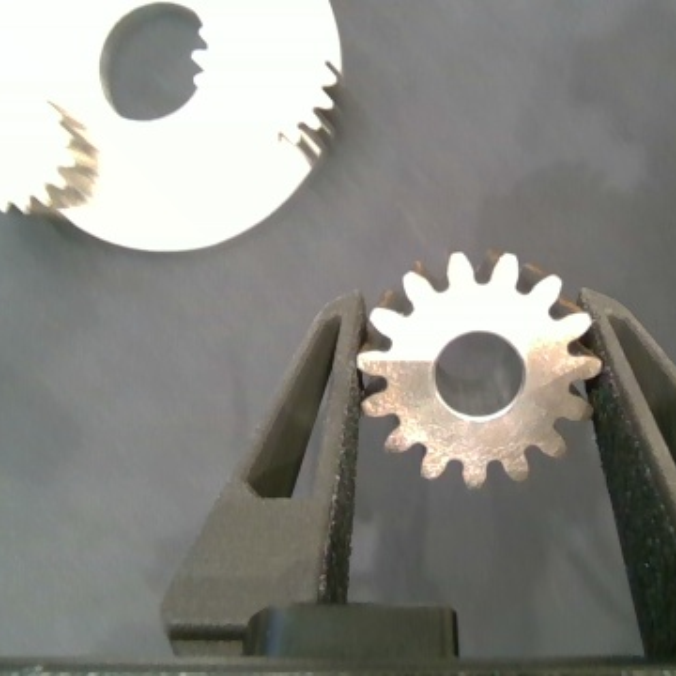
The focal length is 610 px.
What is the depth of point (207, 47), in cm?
23.4
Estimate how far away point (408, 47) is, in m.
0.234
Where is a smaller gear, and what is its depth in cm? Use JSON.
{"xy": [21, 160], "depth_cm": 21.0}
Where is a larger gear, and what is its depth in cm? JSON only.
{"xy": [472, 308], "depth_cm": 10.1}
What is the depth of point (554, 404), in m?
0.104
